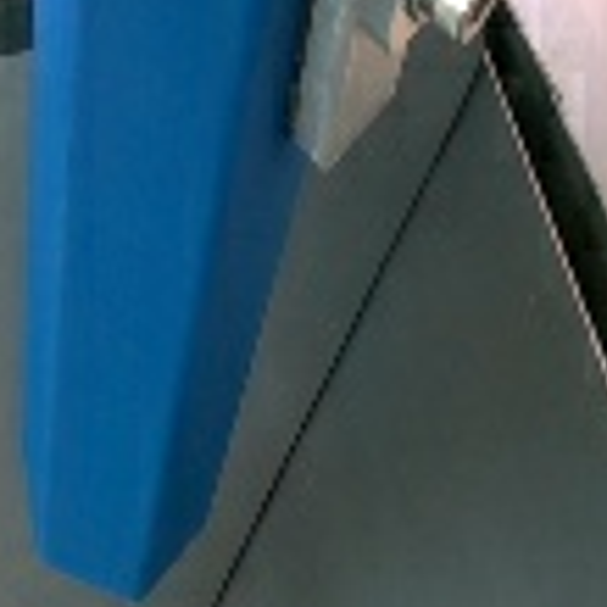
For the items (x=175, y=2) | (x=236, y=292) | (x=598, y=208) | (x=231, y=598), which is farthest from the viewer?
(x=231, y=598)

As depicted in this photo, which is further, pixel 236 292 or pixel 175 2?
pixel 236 292

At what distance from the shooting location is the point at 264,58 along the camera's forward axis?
0.401 feet

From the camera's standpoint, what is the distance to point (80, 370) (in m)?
0.160

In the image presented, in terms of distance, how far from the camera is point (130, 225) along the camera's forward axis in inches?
5.50

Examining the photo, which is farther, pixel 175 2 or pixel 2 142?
pixel 2 142

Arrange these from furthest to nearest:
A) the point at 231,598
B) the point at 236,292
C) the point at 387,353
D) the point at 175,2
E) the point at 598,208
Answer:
1. the point at 231,598
2. the point at 387,353
3. the point at 598,208
4. the point at 236,292
5. the point at 175,2

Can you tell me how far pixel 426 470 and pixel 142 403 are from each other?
170 mm

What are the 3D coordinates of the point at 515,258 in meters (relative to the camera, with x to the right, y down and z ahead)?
(0.071, -0.012, 0.311)

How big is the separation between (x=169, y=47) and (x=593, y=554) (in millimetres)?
197

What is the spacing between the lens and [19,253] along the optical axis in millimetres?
323

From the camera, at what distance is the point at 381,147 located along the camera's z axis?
1.110 ft

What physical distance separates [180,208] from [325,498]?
0.216 metres

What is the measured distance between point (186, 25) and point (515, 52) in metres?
0.251

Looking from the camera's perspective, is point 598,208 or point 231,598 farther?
point 231,598

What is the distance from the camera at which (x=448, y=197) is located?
33.7 cm

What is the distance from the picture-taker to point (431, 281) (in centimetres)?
33.2

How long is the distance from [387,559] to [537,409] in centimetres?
6.5

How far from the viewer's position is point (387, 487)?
323mm

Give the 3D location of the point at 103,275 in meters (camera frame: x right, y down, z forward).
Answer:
(-0.034, -0.003, 0.147)

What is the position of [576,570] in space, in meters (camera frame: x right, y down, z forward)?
(0.077, 0.057, 0.273)

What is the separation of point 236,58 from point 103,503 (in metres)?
0.090

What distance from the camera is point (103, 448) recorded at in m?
0.172
